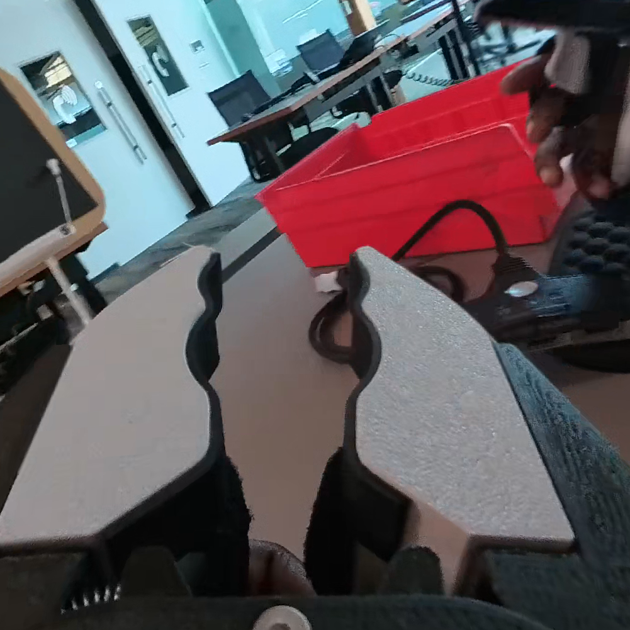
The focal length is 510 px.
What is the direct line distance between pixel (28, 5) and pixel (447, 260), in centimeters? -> I get 538.6 centimeters.
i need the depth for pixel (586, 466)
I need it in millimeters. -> It's about 74 millimeters away.
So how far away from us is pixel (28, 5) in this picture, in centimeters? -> 423.2 centimeters.
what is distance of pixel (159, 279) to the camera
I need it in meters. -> About 0.110 meters from the camera.
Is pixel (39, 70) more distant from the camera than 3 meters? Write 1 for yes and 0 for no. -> 1
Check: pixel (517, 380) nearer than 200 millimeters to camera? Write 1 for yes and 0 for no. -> 1
